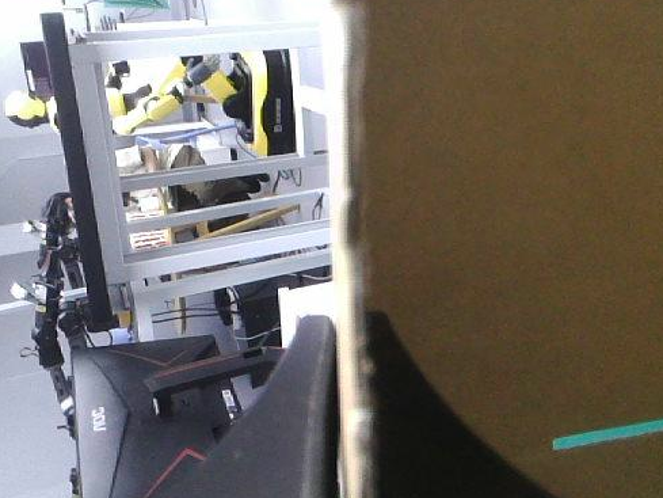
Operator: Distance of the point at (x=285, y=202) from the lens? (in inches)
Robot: Approximately 93.2 in
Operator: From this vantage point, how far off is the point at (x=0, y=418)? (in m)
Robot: Approximately 3.401 m
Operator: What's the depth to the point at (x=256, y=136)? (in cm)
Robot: Approximately 256.1 cm
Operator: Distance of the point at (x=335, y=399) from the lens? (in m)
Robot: Approximately 0.096 m
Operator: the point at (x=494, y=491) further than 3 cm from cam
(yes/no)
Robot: Yes
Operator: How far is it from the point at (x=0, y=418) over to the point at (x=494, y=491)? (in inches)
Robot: Approximately 149.2 in
